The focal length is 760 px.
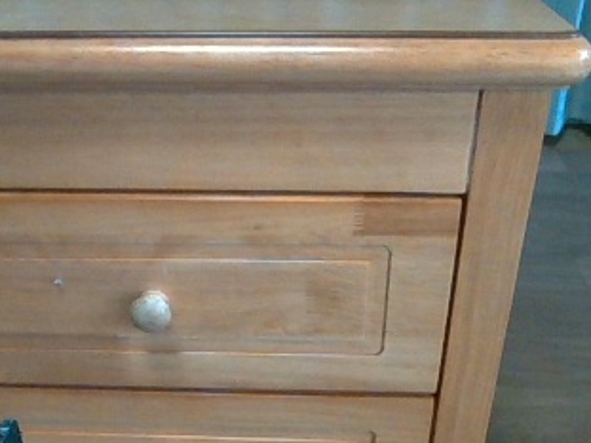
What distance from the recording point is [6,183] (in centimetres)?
42.6

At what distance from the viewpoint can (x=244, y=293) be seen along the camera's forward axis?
1.530 feet

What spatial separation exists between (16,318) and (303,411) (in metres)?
0.201

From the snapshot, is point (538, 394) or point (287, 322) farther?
point (538, 394)

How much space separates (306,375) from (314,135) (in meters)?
0.168

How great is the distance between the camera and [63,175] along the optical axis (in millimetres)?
425

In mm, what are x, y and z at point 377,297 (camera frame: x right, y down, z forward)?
(50, 47, 469)

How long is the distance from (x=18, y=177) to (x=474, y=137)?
256 millimetres

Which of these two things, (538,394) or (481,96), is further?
(538,394)

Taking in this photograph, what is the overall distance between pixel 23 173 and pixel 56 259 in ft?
0.191

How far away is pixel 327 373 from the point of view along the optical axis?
1.631 ft

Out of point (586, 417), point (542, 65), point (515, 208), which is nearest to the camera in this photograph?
point (542, 65)

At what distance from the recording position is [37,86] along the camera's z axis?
0.391 m

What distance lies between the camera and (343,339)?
1.586ft

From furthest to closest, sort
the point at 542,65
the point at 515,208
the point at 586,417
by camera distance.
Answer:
the point at 586,417 > the point at 515,208 > the point at 542,65

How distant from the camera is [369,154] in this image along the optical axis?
0.425 metres

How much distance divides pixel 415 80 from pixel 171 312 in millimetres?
204

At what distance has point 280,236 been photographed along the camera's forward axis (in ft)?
1.468

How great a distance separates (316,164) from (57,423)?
26.6cm

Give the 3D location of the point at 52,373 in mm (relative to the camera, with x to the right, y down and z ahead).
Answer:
(-163, 102, 496)

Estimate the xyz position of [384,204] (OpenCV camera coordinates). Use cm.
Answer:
(5.1, -0.9, 44.0)

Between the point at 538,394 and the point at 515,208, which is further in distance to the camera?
the point at 538,394

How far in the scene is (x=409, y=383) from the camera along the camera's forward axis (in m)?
0.501
